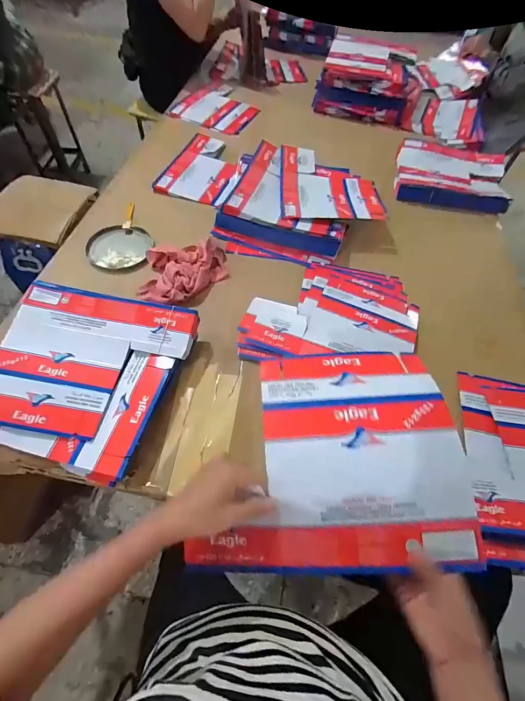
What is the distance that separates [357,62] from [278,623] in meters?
1.67

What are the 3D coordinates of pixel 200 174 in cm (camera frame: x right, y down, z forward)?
(-19.7, -55.6, 108.5)

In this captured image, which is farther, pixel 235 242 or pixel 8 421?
pixel 235 242

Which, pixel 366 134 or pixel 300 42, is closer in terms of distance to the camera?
pixel 366 134

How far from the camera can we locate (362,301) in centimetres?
81.7

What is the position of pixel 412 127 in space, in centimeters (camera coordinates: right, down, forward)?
(55.9, -83.2, 127.9)

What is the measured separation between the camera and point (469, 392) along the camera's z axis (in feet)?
2.32

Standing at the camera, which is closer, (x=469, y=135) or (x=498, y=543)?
(x=498, y=543)

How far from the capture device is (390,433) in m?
0.43

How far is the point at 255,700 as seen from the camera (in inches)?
9.52

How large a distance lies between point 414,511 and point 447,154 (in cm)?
121.1

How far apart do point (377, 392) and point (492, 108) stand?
1603 millimetres

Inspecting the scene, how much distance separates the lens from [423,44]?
4.732ft

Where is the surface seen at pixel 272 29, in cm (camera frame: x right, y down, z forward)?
(4.5, -146.2, 156.2)

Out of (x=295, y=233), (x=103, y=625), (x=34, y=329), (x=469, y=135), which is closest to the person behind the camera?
(x=34, y=329)

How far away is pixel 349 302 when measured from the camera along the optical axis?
32.28 inches

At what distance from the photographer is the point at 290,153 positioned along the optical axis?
103.8 centimetres

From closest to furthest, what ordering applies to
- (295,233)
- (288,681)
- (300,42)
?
(288,681) < (295,233) < (300,42)

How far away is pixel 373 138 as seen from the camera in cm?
121.9

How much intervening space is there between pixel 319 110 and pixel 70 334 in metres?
1.25

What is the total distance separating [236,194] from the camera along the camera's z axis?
942 millimetres

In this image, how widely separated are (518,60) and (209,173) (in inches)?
49.03

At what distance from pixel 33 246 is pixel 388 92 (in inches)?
55.22
